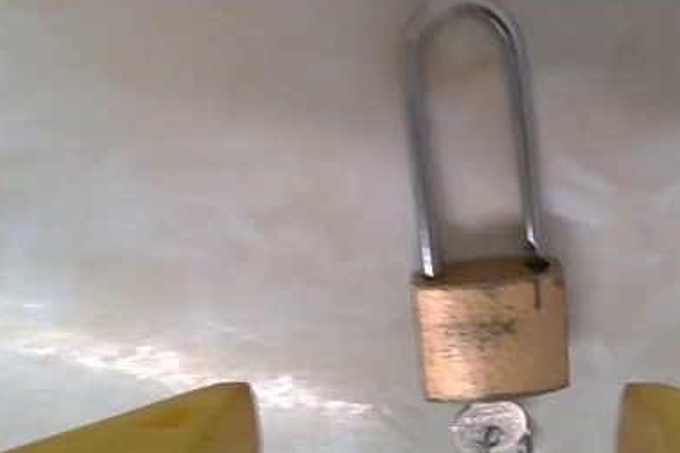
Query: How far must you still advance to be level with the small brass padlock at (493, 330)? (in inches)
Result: Around 1.5 in.
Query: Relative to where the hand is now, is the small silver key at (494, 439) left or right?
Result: Right.
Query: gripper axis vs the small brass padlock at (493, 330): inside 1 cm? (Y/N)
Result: N.
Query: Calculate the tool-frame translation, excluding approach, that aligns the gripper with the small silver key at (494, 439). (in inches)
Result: 0.5 in right, then 2.1 in down.
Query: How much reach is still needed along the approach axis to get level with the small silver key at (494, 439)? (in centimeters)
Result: Around 4.2 cm.
